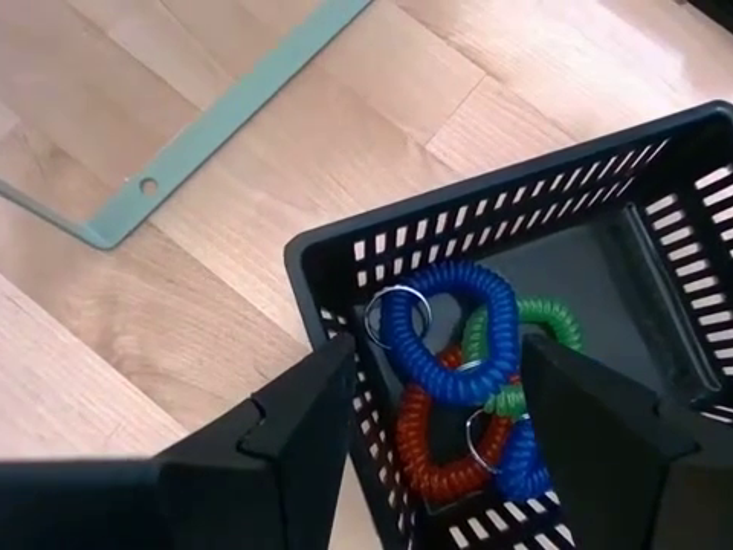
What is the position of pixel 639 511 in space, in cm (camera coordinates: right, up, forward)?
(3.6, -3.1, 6.3)

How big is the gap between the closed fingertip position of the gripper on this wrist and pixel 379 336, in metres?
0.07

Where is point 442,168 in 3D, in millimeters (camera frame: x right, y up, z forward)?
(32, 44, 205)

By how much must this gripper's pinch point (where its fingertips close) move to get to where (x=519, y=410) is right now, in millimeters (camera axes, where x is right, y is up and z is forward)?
(33, -27, 53)

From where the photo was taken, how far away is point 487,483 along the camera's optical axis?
17.0 cm

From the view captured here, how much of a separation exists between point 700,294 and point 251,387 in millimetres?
174

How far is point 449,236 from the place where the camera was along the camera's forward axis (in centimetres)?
16.9

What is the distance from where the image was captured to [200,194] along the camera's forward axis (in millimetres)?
198

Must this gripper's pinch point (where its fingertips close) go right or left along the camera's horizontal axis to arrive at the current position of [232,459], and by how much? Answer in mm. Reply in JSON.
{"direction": "left", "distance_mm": 33}

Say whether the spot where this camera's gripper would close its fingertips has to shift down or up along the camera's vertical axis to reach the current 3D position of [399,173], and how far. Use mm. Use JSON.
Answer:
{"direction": "up", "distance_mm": 60}

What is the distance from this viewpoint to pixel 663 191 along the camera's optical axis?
0.609 feet

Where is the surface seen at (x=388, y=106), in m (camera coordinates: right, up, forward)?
(0.010, 0.072, 0.210)

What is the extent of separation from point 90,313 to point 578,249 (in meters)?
0.19

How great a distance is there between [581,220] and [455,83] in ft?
0.26

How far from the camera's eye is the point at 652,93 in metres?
0.22

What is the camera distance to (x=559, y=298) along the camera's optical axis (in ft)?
0.63

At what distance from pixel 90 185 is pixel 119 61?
2.14 inches

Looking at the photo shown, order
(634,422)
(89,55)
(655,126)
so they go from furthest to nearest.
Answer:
(89,55), (655,126), (634,422)

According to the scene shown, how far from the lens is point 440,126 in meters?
0.21

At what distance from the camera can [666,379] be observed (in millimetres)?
187

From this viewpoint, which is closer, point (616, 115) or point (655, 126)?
point (655, 126)

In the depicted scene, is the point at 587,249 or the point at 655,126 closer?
the point at 655,126

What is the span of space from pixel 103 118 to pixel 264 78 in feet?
0.21

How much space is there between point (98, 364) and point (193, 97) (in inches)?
4.34

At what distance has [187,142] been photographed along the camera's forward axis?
0.663 feet

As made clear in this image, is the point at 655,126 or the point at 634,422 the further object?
the point at 655,126

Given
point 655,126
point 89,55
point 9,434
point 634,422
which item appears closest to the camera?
point 634,422
